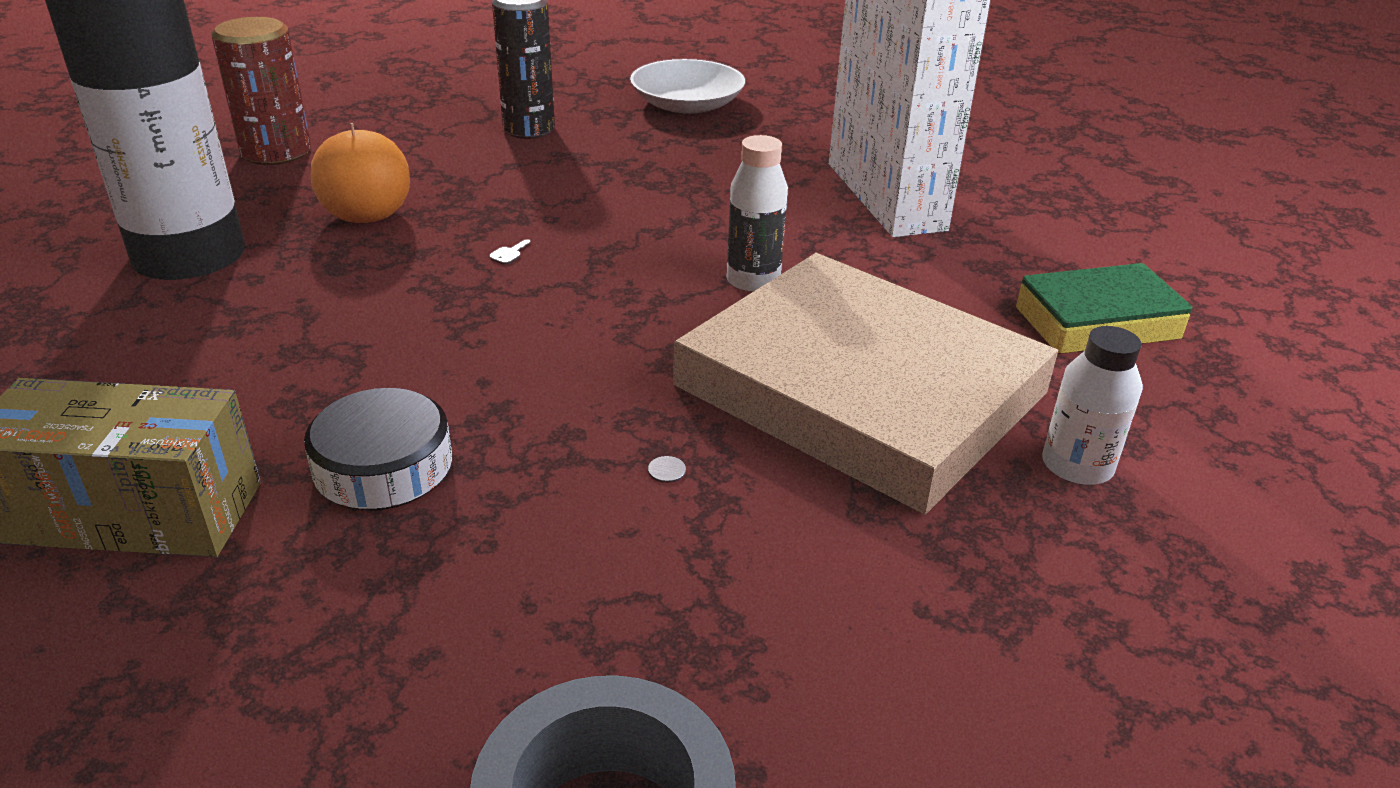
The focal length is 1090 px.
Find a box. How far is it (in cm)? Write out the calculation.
Position in the image: (866, 376)
Edges: (738, 301), (1001, 437)
Size in the image = sqrt((1001 - 738)**2 + (437 - 301)**2) = 296 px
Real size ~ 20.8 cm
Depth = focal length * real size / size in the image = 1090 * 20.8 / 296 = 76.6 cm
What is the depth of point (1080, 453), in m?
0.676
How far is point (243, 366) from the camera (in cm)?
76.8
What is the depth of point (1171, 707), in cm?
55.0
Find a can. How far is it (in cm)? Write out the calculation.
Position in the image: (524, 67)
Edges: (498, 70), (551, 67)
Size in the image = sqrt((551 - 498)**2 + (70 - 67)**2) = 53 px
Real size ~ 5.1 cm
Depth = focal length * real size / size in the image = 1090 * 5.1 / 53 = 104.9 cm
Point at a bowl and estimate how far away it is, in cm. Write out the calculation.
Position in the image: (687, 84)
Edges: (633, 86), (742, 86)
Size in the image = 742 - 633 = 109 px
Real size ~ 11.9 cm
Depth = focal length * real size / size in the image = 1090 * 11.9 / 109 = 119.0 cm
